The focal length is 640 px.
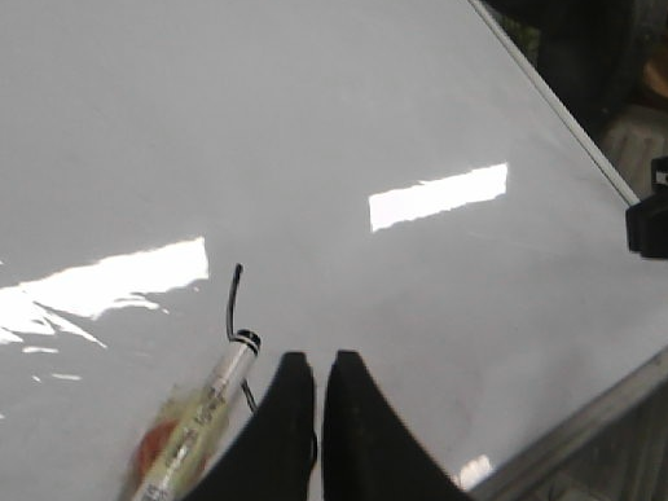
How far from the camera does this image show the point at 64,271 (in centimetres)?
29.8

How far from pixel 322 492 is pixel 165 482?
0.164 meters

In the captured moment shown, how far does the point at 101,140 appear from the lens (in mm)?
345

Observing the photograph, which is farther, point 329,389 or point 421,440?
point 421,440

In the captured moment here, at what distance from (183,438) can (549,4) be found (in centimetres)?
77.5

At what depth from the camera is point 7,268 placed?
28.6 centimetres

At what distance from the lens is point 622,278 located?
0.534 meters

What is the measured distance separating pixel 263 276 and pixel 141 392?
0.310ft

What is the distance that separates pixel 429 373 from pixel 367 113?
0.683 ft

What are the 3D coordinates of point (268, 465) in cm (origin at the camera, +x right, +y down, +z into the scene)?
(-0.8, 2.6, 7.8)

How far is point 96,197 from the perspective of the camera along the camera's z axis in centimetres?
32.6

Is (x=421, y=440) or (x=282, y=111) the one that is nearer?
(x=421, y=440)

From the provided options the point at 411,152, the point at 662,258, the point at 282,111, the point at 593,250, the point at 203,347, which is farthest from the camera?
the point at 593,250

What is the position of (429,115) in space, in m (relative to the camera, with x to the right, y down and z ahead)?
(0.079, -0.112, 0.526)

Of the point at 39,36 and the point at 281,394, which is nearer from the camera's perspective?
the point at 281,394

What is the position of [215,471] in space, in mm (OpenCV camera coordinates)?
(-14, 26, 76)

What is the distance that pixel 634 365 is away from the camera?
484mm

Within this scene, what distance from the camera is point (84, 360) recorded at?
28.4 cm

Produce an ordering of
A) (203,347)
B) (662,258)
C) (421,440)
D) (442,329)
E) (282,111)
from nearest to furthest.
(662,258), (203,347), (421,440), (442,329), (282,111)

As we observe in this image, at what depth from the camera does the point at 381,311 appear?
38.6cm

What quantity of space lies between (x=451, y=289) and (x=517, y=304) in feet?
0.188

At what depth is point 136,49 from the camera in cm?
39.3

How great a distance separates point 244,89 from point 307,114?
0.161ft
